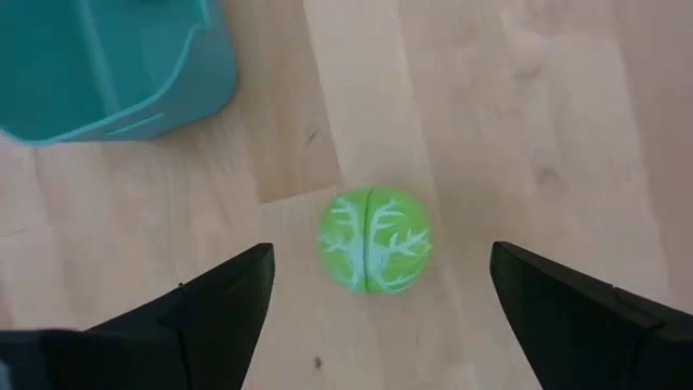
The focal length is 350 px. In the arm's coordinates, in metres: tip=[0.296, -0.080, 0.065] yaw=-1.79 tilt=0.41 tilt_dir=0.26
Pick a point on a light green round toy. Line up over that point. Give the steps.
Light green round toy: at (374, 244)
Where the gripper would land: (391, 241)
Error right in the image: about -0.007 m
Error up in the image: about -0.001 m
Image right, in the arm's axes = (cos(yaw), sin(yaw)) = (cos(-1.79), sin(-1.79)) = (-0.217, -0.976)
Image up, in the arm's axes = (-sin(yaw), cos(yaw)) = (0.976, -0.217)
Move = error right * image right + error up * image up = -0.007 * (-0.217, -0.976) + (-0.001) * (0.976, -0.217) = (0.001, 0.007) m
New position = tip + move = (0.296, -0.080) + (0.001, 0.007) = (0.297, -0.073) m
Distance to move = sqrt(0.001^2 + 0.007^2) = 0.007 m
Lined up before moving (within 0.02 m)? 0.007 < 0.02, so yes
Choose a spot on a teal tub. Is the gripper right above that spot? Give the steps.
Teal tub: at (119, 65)
Where the gripper would land: (391, 241)
Error right in the image: about -0.167 m
Error up in the image: about 0.098 m
Image right, in the arm's axes = (cos(yaw), sin(yaw)) = (cos(-1.79), sin(-1.79)) = (-0.217, -0.976)
Image up, in the arm's axes = (-sin(yaw), cos(yaw)) = (0.976, -0.217)
Move = error right * image right + error up * image up = -0.167 * (-0.217, -0.976) + 0.098 * (0.976, -0.217) = (0.132, 0.142) m
New position = tip + move = (0.296, -0.080) + (0.132, 0.142) = (0.428, 0.062) m
Distance to move = sqrt(0.132^2 + 0.142^2) = 0.194 m
Lined up (within 0.02 m)? 0.194 >= 0.02, so no
